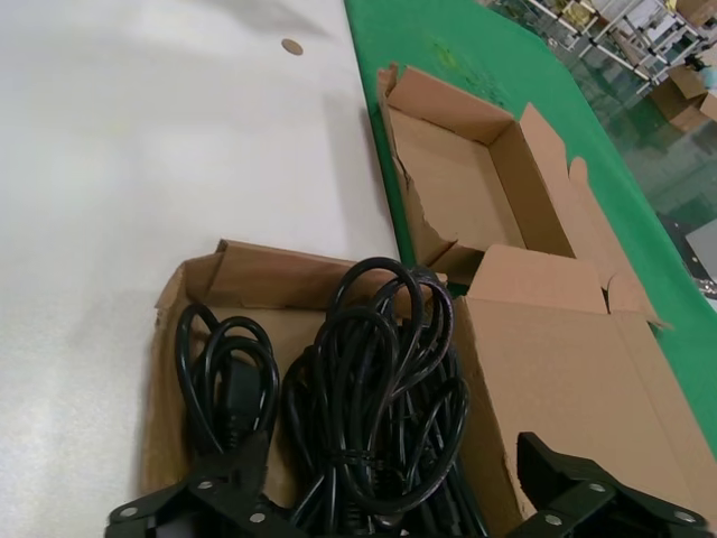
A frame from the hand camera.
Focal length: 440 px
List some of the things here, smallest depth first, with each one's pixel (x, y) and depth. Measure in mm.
black power cable: [374, 411], 228 mm
black power cable: [230, 391], 240 mm
brown cardboard box: [539, 343], 355 mm
brown round disc: [291, 46], 505 mm
brown cardboard box: [474, 177], 541 mm
brown cardboard box: [682, 99], 4412 mm
metal frame: [653, 65], 4571 mm

